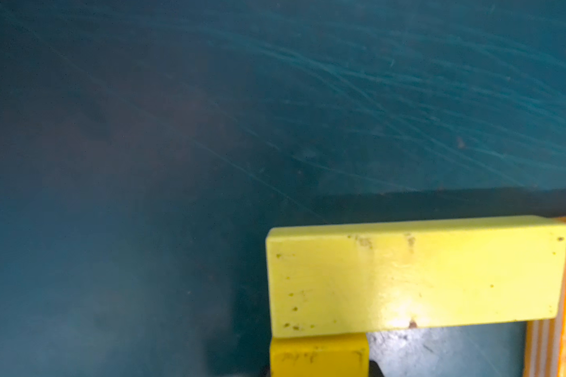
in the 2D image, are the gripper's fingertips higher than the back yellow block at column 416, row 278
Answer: no
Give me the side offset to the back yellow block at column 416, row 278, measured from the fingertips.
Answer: right: 0.029 meters
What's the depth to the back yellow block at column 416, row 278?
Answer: approximately 0.079 meters
